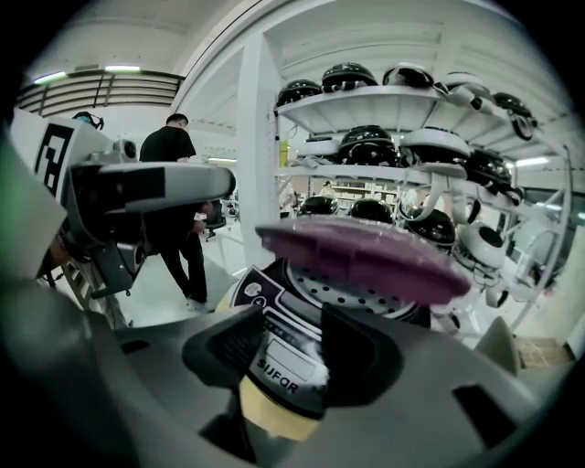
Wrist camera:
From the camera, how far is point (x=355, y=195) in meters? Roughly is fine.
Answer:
4.9 m
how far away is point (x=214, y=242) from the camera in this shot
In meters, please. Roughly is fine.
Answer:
3.3 m
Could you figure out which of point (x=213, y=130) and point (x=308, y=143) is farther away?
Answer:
point (x=213, y=130)
